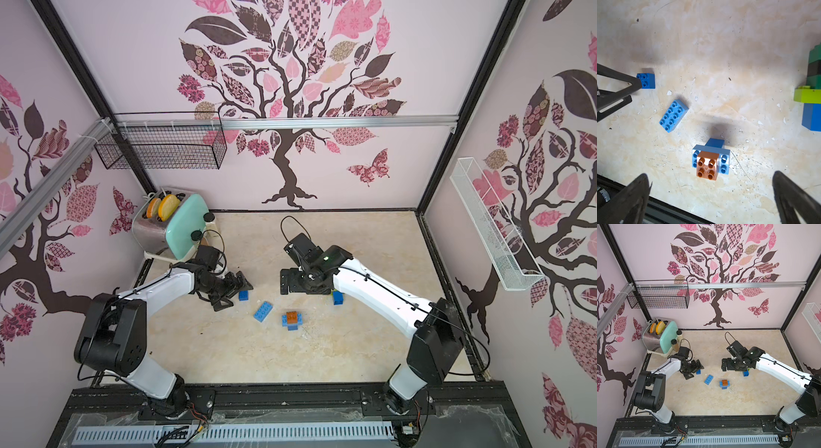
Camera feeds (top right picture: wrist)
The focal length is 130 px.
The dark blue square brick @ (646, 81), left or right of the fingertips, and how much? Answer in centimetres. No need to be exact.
Left 14 centimetres
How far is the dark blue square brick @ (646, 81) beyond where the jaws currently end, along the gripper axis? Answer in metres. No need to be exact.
0.21 metres
